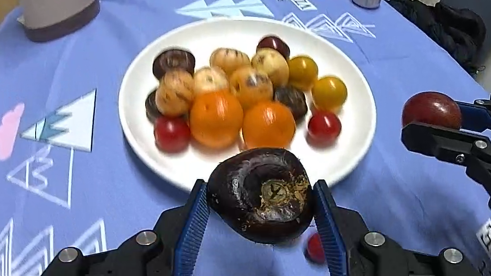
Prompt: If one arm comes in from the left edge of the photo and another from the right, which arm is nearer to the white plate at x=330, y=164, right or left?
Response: Right

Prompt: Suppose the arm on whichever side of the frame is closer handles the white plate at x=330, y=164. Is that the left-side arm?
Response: No

